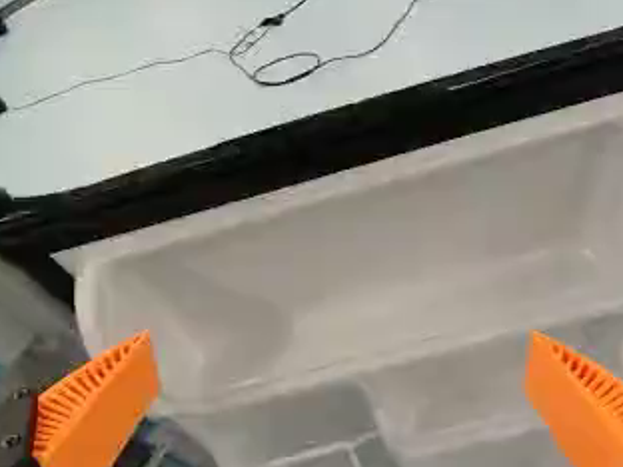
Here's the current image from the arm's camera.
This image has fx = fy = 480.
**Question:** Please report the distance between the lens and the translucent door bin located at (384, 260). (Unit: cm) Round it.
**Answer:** approximately 36 centimetres

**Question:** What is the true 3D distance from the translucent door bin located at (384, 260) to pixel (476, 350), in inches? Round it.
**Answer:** approximately 4 inches

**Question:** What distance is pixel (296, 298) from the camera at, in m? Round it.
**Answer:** approximately 0.38 metres

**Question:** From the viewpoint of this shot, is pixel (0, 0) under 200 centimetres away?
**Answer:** no

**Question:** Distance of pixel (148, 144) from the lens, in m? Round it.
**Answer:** approximately 2.08 metres

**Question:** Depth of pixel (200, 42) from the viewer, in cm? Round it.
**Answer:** approximately 274 centimetres

